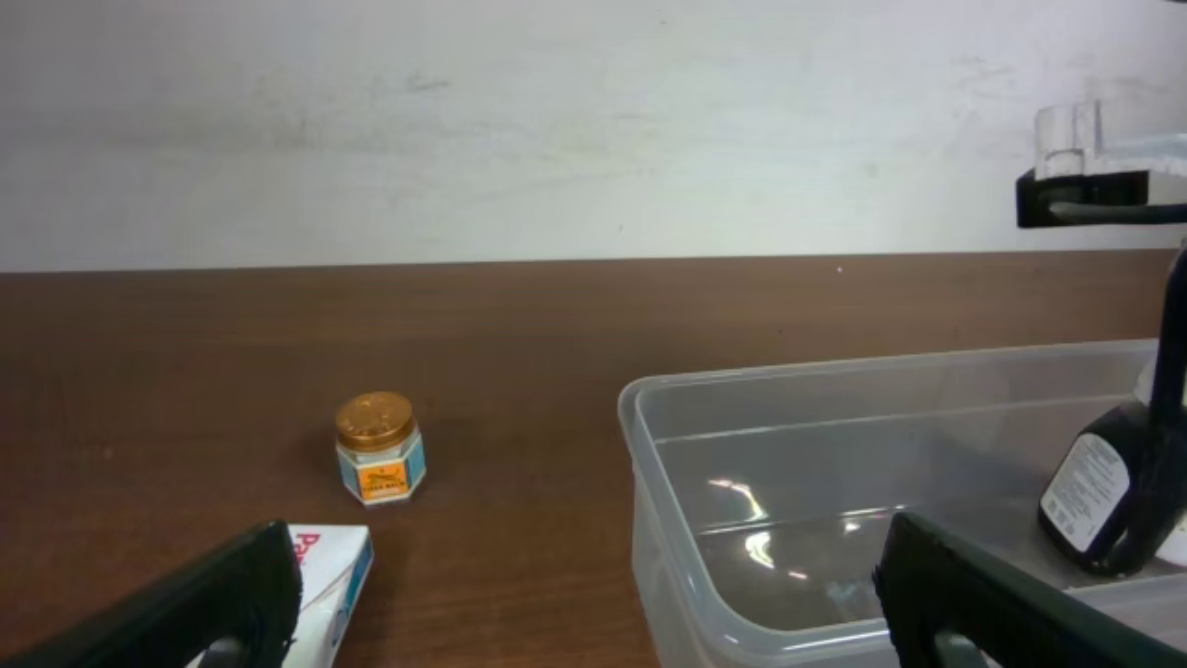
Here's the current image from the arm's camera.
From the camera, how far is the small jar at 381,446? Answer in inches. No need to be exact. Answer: About 12 in.
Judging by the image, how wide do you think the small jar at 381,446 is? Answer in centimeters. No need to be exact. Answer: About 4 cm.
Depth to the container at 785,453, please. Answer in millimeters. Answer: About 296 mm.
